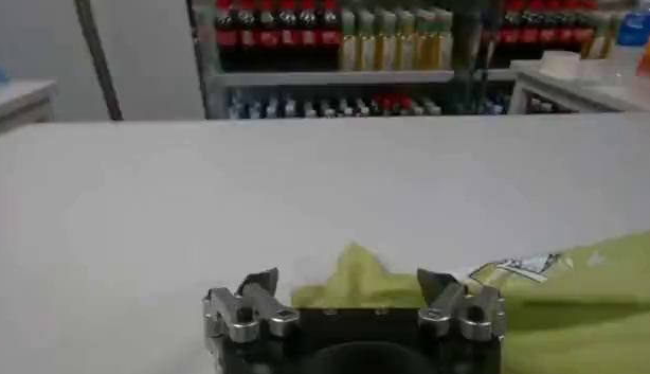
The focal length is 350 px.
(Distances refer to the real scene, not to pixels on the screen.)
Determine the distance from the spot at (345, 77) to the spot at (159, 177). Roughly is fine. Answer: 97 cm.
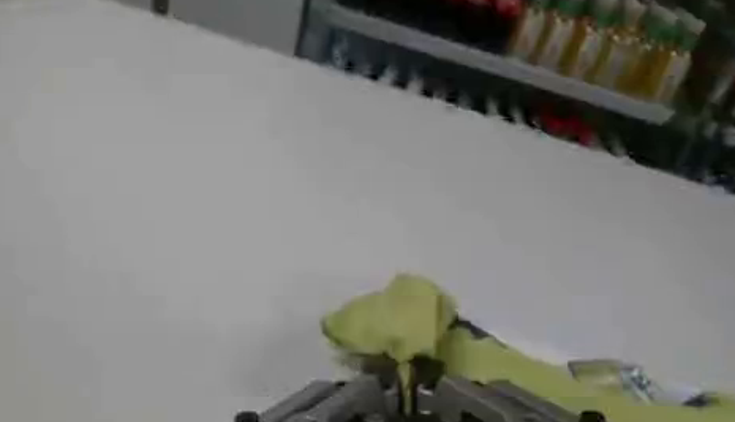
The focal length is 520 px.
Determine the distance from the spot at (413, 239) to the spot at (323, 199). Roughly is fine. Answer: 7 cm.
